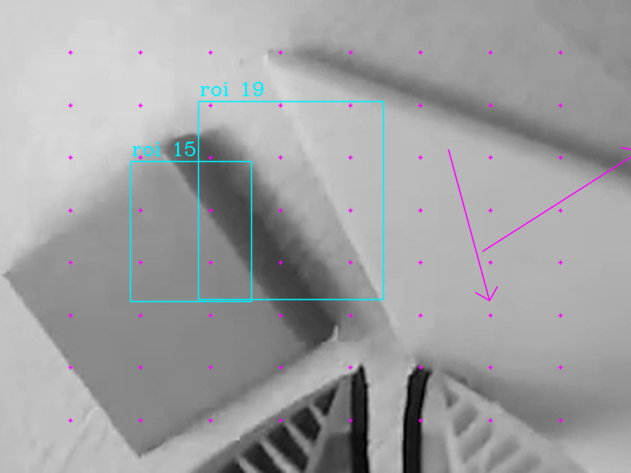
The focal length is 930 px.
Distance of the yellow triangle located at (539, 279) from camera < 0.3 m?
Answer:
yes
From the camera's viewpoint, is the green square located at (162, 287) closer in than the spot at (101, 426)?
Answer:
yes
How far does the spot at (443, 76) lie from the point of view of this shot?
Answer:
0.119 m
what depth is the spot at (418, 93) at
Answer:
0.121 m
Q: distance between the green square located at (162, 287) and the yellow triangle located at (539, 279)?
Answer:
0.052 m
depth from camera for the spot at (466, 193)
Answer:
0.120 m
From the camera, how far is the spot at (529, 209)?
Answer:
0.118 m
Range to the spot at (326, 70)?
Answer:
0.124 m
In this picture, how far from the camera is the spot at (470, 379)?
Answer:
0.127 m
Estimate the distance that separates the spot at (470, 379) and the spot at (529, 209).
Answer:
0.026 m
